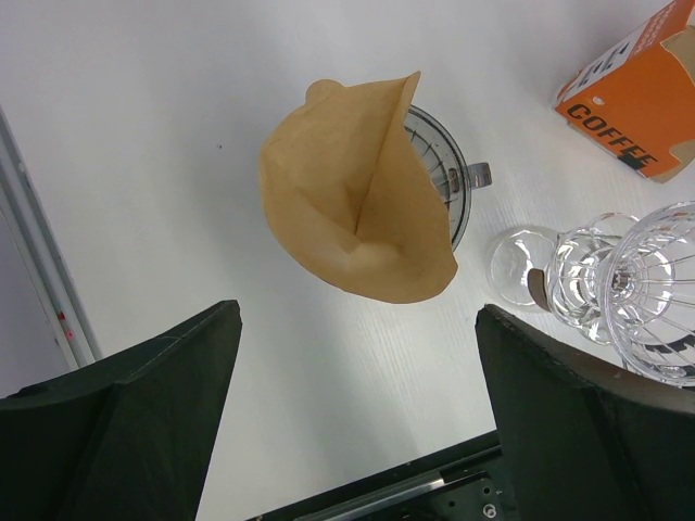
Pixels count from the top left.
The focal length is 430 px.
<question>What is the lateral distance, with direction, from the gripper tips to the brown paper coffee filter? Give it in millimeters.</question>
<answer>left by 2 mm</answer>
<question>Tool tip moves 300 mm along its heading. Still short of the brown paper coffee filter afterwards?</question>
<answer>nope</answer>
